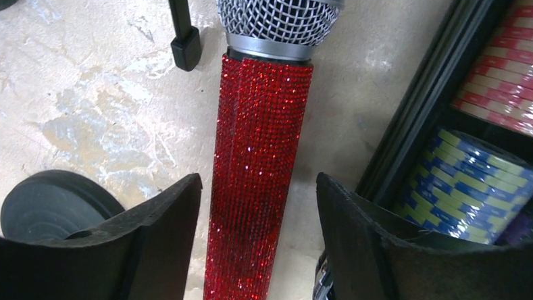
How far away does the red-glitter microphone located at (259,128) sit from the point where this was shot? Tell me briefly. 11.2 centimetres, roughly.
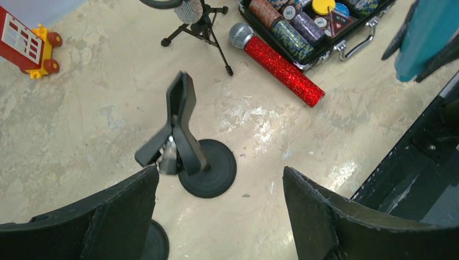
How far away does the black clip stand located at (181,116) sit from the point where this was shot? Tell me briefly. 17.3 centimetres, roughly.
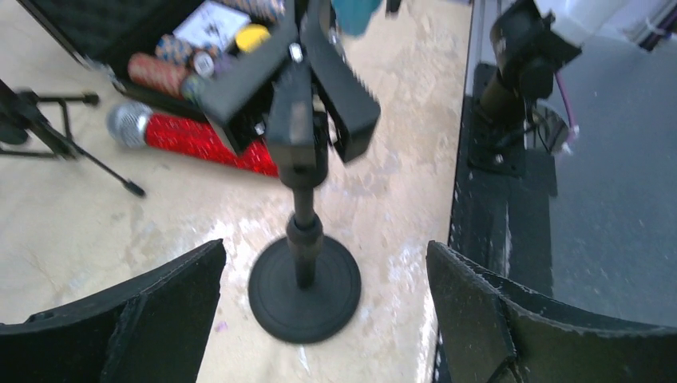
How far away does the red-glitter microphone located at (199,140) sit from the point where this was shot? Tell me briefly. 37.1 centimetres, roughly.
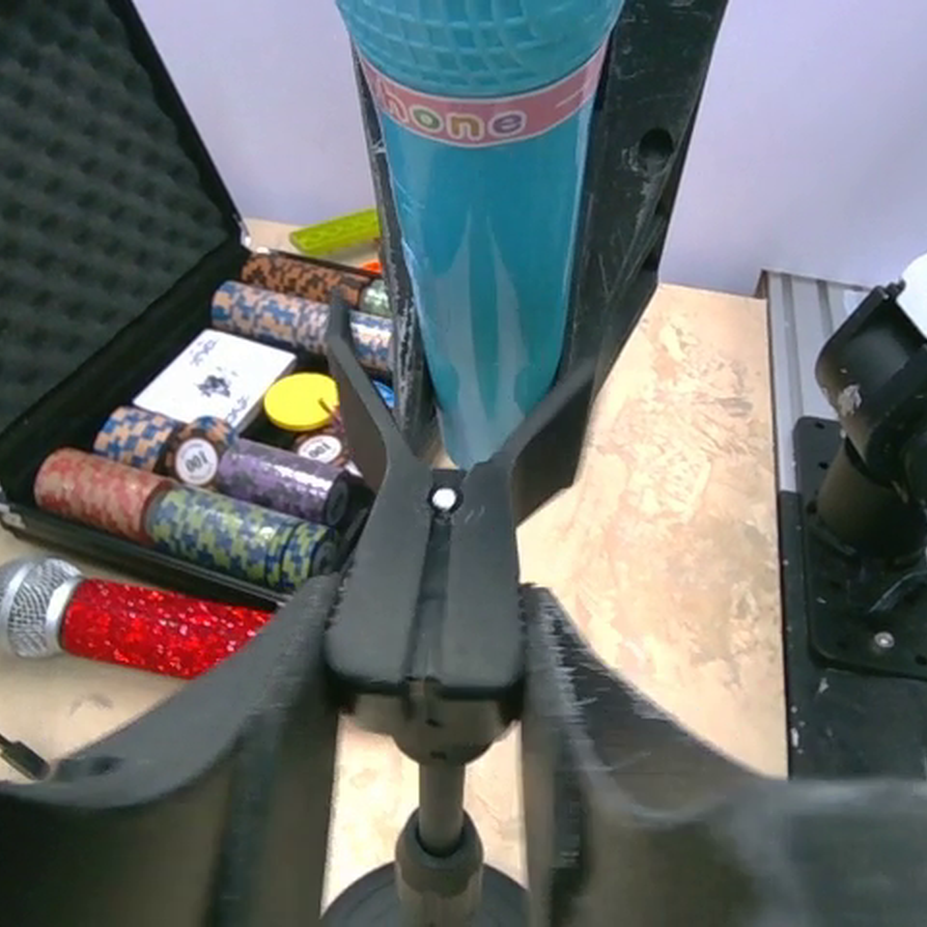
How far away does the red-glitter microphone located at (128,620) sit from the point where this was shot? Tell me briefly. 39.2 centimetres, roughly.
